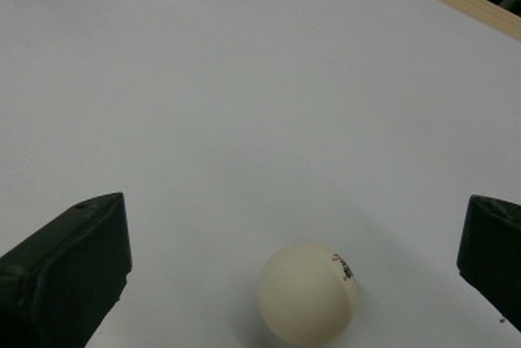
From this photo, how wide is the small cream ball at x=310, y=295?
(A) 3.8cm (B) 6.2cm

(A) 3.8cm

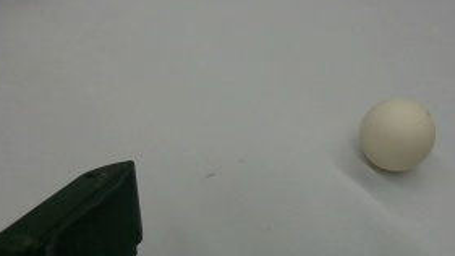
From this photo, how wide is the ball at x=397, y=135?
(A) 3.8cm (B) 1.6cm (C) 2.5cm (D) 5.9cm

(A) 3.8cm

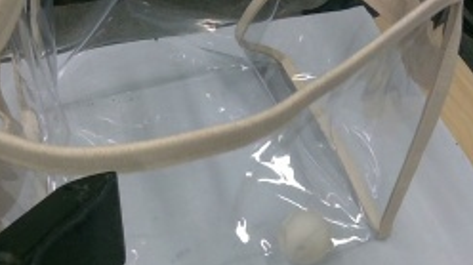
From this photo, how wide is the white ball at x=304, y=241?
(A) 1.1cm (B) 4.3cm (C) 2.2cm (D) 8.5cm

(B) 4.3cm

